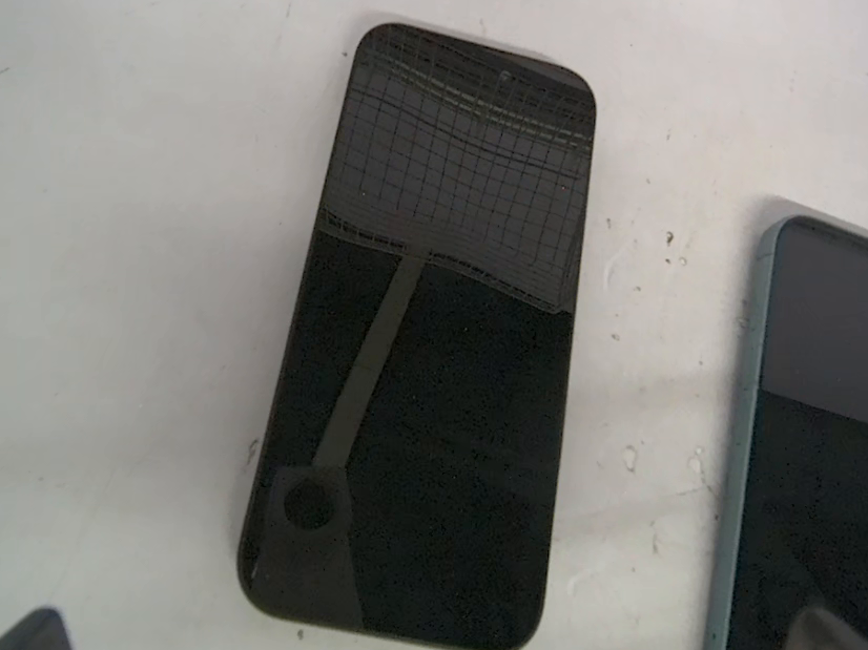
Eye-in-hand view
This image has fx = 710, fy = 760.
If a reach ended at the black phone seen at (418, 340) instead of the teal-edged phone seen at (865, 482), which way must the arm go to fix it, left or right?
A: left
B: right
B
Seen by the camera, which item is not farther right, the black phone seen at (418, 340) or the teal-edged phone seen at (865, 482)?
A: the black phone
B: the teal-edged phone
A
